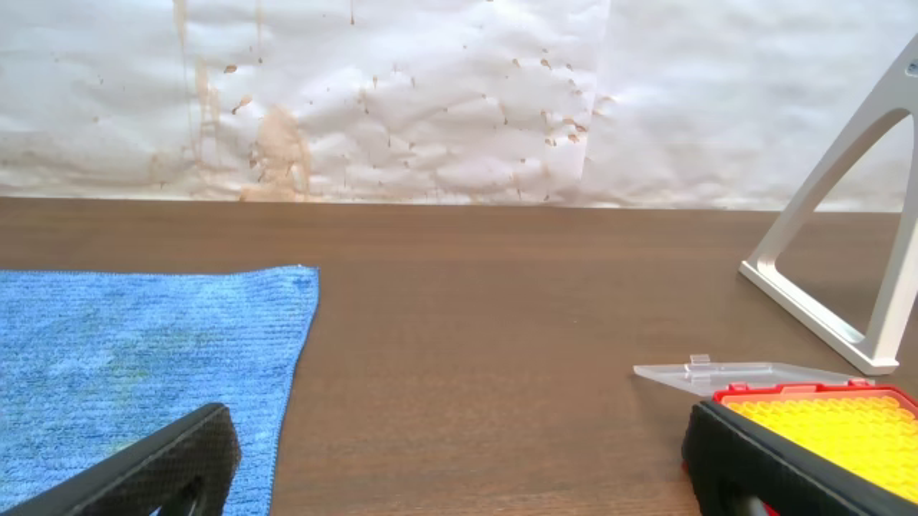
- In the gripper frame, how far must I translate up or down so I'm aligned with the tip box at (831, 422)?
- down: 129 mm
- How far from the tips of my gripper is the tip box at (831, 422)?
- 286 mm
